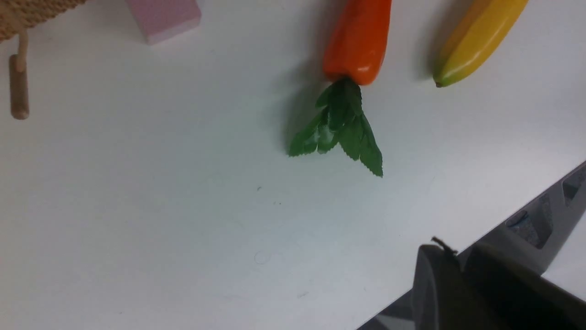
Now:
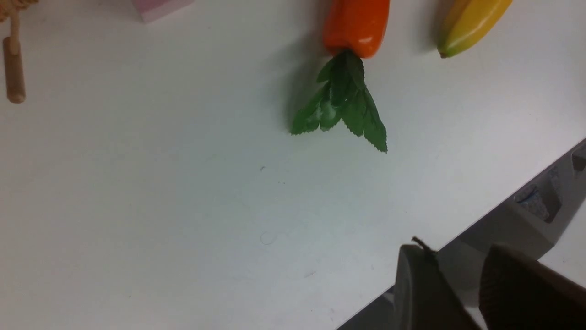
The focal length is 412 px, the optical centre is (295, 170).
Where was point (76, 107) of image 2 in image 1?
[78, 125]
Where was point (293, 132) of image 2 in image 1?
[290, 154]
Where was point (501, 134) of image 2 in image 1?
[493, 161]
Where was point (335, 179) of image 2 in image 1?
[331, 201]
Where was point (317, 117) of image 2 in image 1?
[315, 140]
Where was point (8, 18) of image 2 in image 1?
[15, 36]
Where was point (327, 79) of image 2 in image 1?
[325, 104]
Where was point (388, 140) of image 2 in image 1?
[384, 165]
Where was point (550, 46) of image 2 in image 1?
[542, 78]
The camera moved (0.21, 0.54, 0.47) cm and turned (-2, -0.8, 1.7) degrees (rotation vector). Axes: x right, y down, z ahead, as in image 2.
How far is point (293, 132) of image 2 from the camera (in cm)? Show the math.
In image 1: (290, 154)
Lens distortion: small
Corrected for the turn = (290, 154) rotated by (2, 0.8, -1.7) degrees = (295, 140)
Parallax in y = 140 - 132 = 8 px, too small to triangulate
Estimated depth ≈ 29.6 cm
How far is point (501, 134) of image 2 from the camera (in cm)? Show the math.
In image 1: (493, 161)
Lens distortion: small
Corrected for the turn = (493, 161) rotated by (2, 0.8, -1.7) degrees = (500, 140)
Parallax in y = 140 - 134 = 6 px, too small to triangulate
Estimated depth ≈ 35.3 cm
